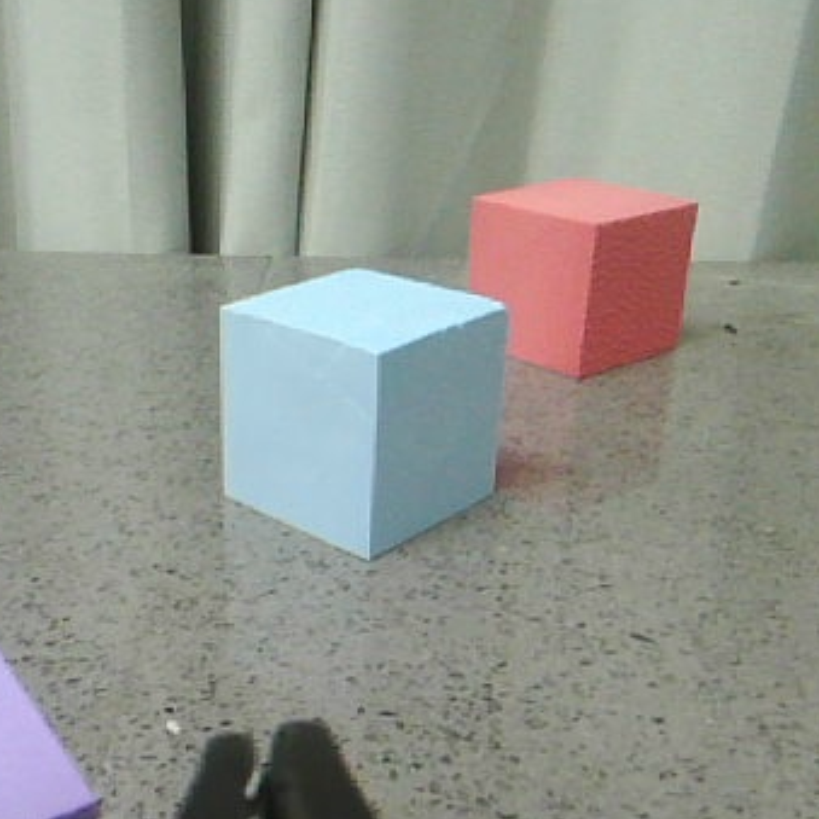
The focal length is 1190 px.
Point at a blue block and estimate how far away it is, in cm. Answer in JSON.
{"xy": [361, 378], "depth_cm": 31.4}
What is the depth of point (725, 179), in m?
0.598
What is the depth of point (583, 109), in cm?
60.7
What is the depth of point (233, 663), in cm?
28.4
